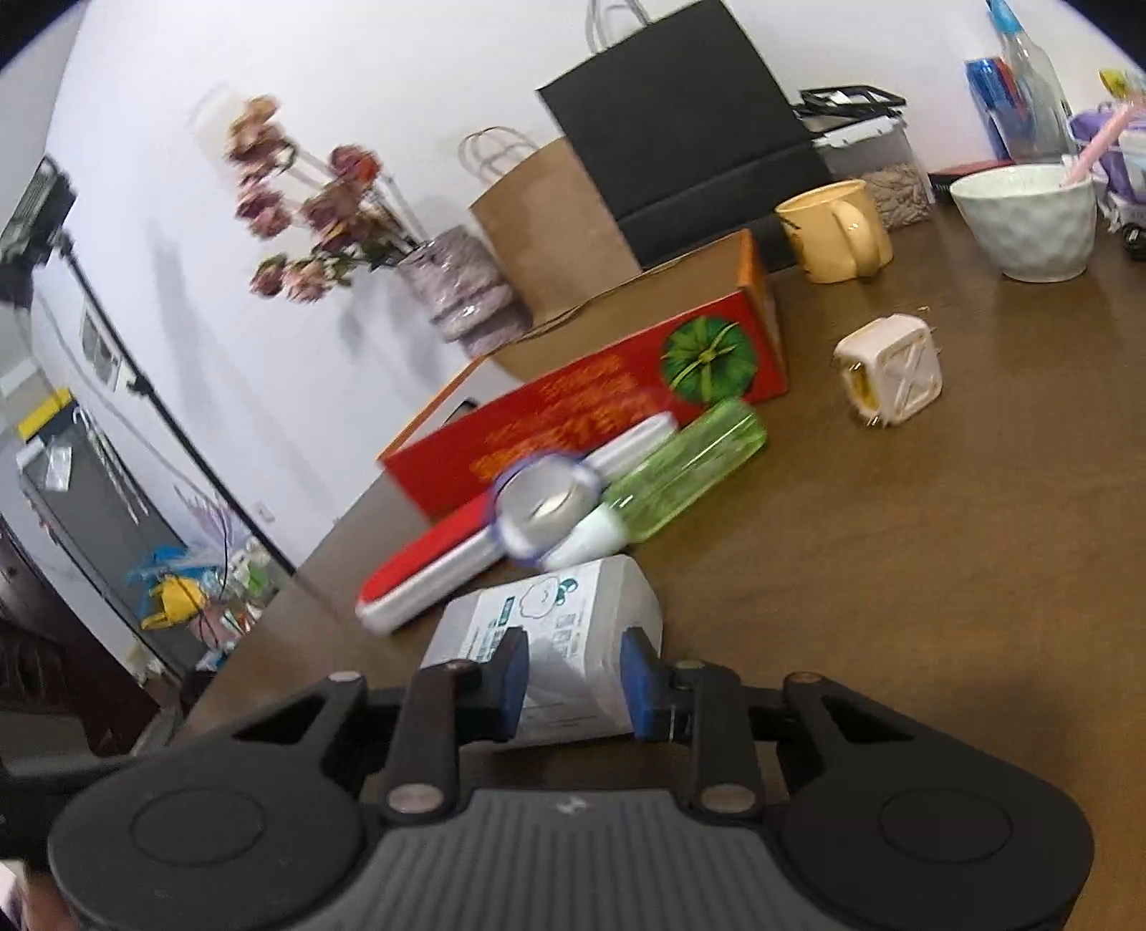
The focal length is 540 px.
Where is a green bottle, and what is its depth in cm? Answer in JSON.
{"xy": [725, 435], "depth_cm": 25.2}
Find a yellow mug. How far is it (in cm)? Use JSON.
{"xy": [833, 224], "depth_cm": 36.4}
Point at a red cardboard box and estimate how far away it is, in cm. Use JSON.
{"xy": [690, 334], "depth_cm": 29.2}
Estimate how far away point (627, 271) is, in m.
0.622
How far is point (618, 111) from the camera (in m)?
0.470
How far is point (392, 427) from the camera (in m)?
1.115
